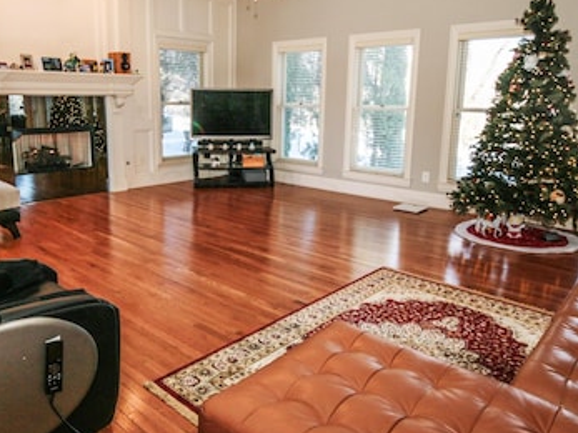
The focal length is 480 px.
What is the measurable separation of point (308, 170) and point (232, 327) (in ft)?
14.9

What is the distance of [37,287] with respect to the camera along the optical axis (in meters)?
1.97

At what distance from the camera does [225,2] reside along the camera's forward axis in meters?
7.13

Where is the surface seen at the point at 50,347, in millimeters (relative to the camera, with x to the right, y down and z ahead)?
(-791, 429, 1528)

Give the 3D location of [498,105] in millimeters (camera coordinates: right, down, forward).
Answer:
(1922, -1050, 4657)

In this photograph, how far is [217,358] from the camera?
96.2 inches

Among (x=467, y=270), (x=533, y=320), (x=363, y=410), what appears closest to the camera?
(x=363, y=410)

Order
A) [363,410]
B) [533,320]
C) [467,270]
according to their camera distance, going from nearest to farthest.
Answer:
[363,410], [533,320], [467,270]

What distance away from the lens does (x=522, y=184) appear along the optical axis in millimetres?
4569

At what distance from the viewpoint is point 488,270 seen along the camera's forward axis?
393 centimetres

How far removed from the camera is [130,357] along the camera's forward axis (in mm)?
2426

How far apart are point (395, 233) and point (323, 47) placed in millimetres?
3098

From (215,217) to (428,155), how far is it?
2710 millimetres

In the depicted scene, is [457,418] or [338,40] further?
[338,40]

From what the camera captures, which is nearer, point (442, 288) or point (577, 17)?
point (442, 288)

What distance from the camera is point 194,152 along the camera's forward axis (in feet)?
22.3

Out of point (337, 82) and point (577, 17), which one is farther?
point (337, 82)

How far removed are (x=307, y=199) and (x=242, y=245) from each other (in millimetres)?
2190

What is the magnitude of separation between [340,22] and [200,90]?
211cm

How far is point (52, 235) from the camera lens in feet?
13.9

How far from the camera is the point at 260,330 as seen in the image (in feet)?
9.03

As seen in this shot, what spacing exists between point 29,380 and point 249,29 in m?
6.75

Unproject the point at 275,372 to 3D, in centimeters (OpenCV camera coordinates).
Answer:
(-5, 50, 159)
